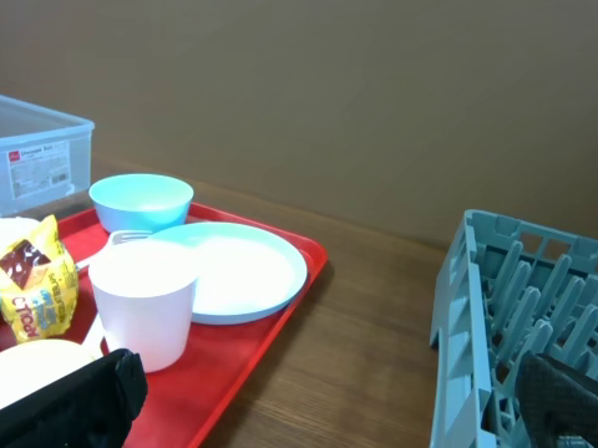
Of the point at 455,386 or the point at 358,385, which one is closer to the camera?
the point at 455,386

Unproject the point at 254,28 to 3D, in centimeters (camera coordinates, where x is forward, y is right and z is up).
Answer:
(58.4, -6.3, 28.2)

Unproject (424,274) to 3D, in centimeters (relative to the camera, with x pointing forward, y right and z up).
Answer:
(53.3, 16.9, -6.8)

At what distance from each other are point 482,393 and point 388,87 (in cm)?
43.8

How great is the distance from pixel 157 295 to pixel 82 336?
0.390ft

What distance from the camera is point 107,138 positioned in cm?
74.8

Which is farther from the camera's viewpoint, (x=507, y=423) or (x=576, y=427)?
(x=507, y=423)

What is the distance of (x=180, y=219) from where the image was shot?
51.1cm

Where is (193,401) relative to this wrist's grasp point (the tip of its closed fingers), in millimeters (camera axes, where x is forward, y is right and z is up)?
(213, -85, -98)

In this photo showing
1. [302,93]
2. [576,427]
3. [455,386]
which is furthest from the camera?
[302,93]

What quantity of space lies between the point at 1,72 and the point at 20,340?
670 millimetres

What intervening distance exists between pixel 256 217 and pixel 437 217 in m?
0.273

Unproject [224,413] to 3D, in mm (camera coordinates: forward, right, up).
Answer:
(304, -54, -141)

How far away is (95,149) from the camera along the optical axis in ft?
2.513

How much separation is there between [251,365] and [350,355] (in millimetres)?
98

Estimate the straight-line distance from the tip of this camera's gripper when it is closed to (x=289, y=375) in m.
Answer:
0.268

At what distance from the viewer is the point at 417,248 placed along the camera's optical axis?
1.966 ft

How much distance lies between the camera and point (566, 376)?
0.245 ft

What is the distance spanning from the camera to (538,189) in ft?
1.733

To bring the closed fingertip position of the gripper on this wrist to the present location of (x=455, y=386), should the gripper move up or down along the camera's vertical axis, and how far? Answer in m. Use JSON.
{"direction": "down", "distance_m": 0.078}

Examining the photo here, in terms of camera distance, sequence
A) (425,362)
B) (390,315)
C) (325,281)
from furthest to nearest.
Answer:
(325,281) > (390,315) > (425,362)

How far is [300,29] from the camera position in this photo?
0.563 meters

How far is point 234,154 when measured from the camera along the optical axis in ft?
2.199

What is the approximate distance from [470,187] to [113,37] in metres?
0.603

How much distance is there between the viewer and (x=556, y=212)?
53.1cm

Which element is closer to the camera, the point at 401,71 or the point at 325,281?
the point at 325,281

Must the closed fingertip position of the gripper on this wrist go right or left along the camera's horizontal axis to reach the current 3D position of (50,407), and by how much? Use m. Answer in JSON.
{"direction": "left", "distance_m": 0.047}
